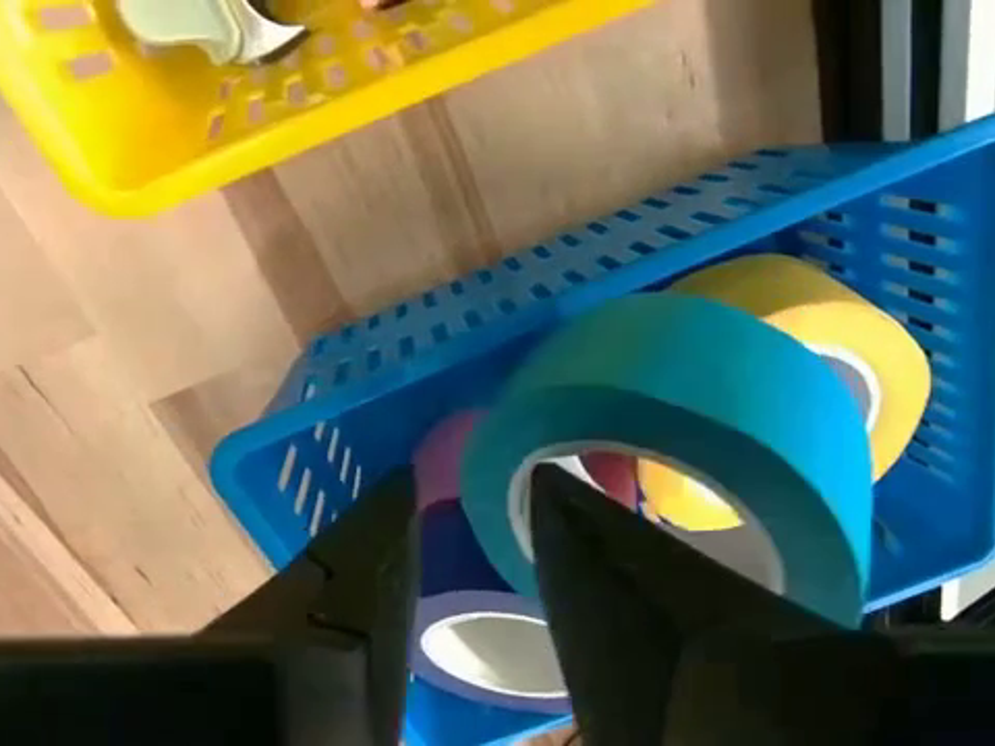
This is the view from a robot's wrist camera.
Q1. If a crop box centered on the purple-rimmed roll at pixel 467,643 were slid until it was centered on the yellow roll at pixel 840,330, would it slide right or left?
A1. right

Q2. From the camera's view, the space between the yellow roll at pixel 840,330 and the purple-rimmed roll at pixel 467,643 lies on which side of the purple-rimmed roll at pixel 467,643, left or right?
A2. right

